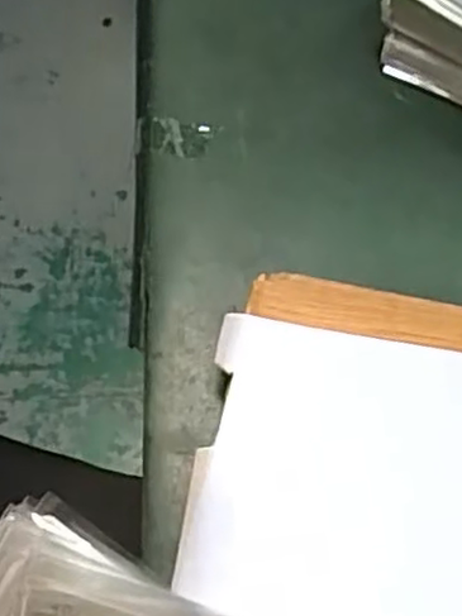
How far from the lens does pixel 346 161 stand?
25.4 cm

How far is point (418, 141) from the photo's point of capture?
253 mm

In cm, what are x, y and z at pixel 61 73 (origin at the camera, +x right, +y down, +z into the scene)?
(-23.6, -32.7, 115.0)

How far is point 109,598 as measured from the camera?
16.5cm

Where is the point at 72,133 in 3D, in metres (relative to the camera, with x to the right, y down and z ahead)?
(-0.215, -0.239, 1.125)

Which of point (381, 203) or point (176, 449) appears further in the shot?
point (381, 203)

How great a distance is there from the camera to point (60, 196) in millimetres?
1087

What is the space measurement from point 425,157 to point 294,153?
41mm

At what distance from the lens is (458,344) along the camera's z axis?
21.3 cm

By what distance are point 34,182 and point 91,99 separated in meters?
0.149

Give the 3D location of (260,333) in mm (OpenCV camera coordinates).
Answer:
(8, 7, 212)

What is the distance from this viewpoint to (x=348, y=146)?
256 millimetres

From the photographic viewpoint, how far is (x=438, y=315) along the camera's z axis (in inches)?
8.49

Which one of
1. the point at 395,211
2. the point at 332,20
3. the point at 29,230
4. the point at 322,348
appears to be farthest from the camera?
the point at 29,230

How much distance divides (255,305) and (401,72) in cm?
10.1

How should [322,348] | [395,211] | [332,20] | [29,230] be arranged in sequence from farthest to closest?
1. [29,230]
2. [332,20]
3. [395,211]
4. [322,348]

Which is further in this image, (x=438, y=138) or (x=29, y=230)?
(x=29, y=230)

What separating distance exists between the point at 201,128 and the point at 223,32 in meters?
0.040

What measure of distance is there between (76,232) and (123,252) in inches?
2.86

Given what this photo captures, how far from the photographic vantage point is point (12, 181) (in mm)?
1088

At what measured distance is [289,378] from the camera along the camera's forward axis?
20.8 centimetres

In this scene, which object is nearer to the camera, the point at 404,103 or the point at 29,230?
the point at 404,103
